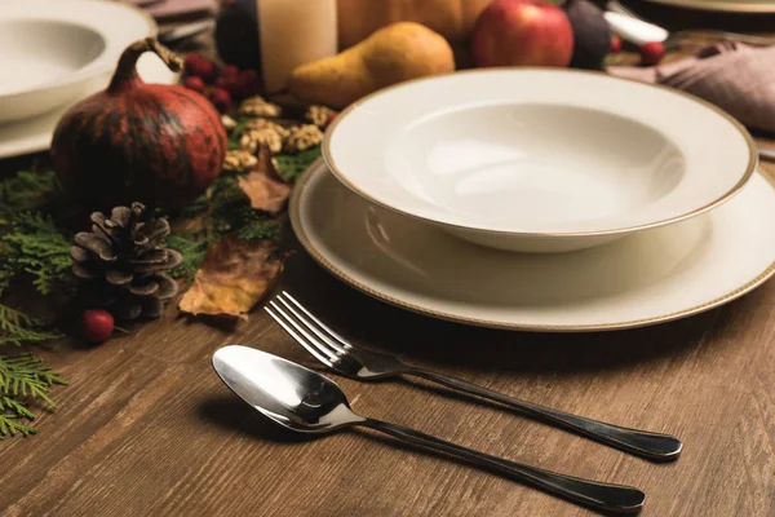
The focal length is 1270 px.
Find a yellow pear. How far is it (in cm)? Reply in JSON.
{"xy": [373, 65], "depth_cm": 80.2}
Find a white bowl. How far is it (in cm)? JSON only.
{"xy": [540, 154], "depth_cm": 69.7}
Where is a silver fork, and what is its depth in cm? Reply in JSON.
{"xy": [393, 369], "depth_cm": 54.3}
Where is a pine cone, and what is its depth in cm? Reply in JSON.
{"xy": [127, 263], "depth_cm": 58.0}
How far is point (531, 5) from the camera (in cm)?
83.9
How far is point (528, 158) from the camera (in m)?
0.696
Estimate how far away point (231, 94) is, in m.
0.847
